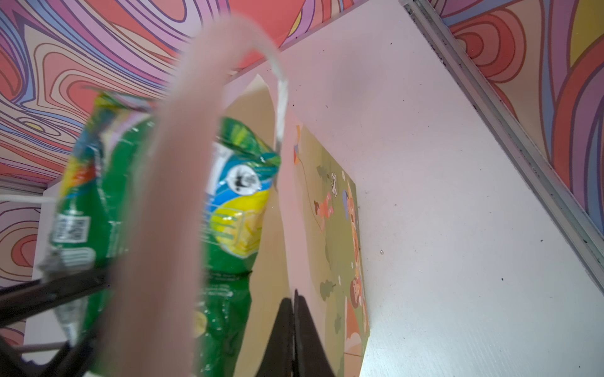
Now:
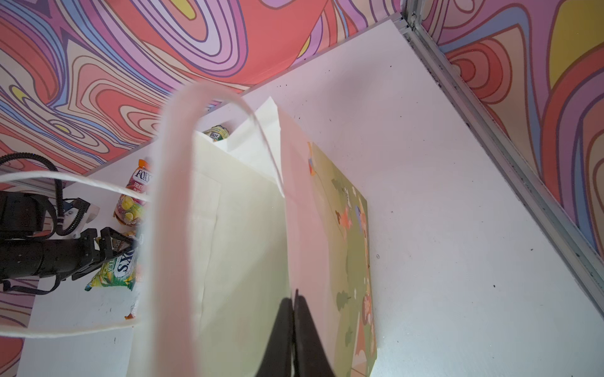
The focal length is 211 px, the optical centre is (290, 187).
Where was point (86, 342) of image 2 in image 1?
hidden
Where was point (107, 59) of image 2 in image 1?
[74, 47]
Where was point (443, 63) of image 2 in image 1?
[447, 37]
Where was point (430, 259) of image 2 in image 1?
[436, 253]
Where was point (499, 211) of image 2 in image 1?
[508, 200]
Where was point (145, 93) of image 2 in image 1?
[122, 83]
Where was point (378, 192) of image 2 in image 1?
[380, 184]
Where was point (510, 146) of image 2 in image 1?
[517, 128]
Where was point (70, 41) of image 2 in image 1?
[27, 27]
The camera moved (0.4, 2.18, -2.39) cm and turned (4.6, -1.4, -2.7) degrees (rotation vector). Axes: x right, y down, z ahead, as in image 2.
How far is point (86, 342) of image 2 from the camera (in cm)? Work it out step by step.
In image 1: hidden, so can't triangulate
Depth by eye ≈ 47.5 cm
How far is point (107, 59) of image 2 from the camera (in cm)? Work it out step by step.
In image 1: (74, 47)
Lens distortion: small, but non-square pixels can throw off triangulation
Depth by eye ≈ 47.2 cm
